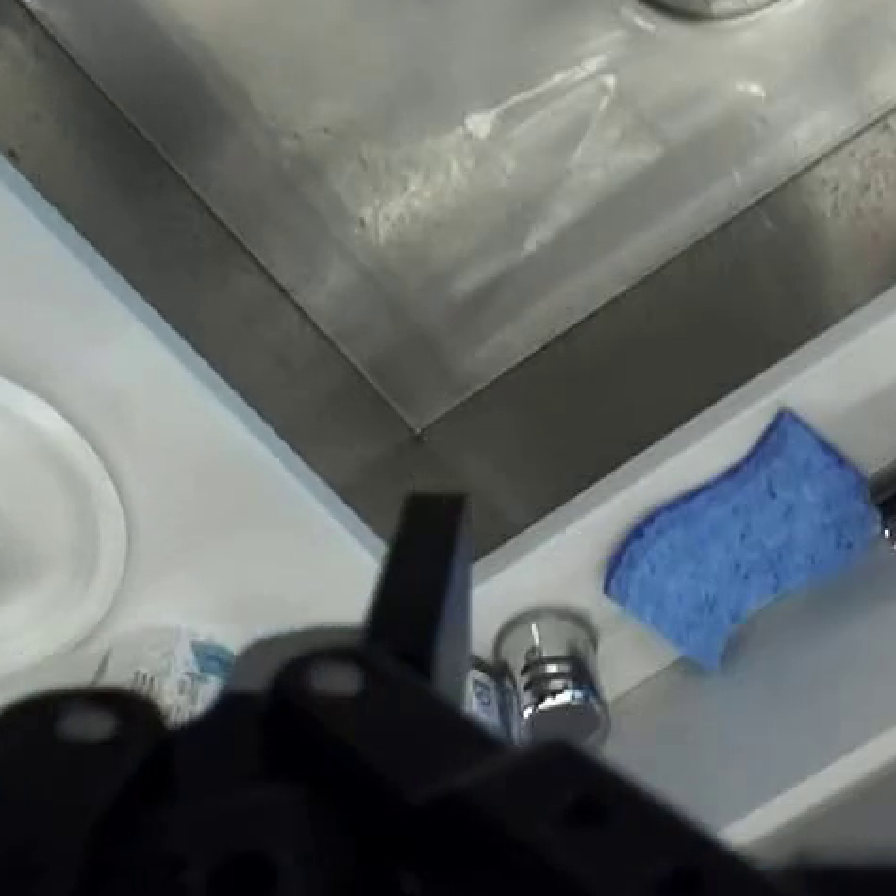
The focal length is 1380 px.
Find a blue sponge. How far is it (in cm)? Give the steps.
Location: (770, 527)
Opposite edges: (643, 622), (849, 462)
Size in pixels = √((849 − 643)² + (622 − 462)²) = 261 px
Real size ≈ 10.8 cm
Distance from the camera = focal length × real size ÷ size in pixels = 1380 × 10.8 ÷ 261 = 57.1 cm
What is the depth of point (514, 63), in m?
0.653
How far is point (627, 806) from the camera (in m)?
0.092
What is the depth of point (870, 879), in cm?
9.6
